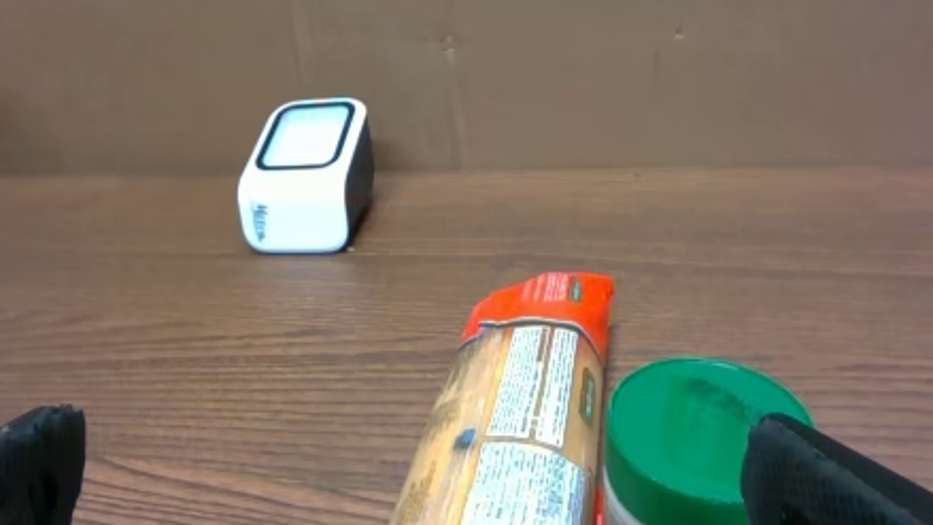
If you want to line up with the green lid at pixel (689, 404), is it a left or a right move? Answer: Right
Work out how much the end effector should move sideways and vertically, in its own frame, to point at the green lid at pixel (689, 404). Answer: Right 93 millimeters / down 94 millimeters
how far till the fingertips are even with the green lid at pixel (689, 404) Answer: 114 millimeters
